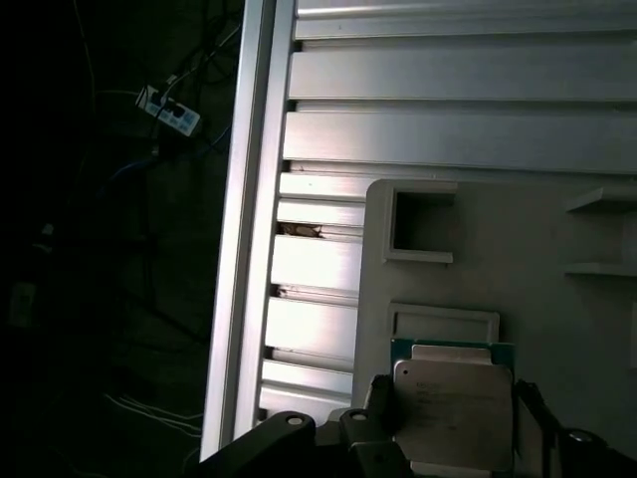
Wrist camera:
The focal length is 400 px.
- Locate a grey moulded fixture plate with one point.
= (x=478, y=240)
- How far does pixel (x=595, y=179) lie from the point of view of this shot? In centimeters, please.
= 20.3
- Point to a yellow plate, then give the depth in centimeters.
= no yellow plate visible
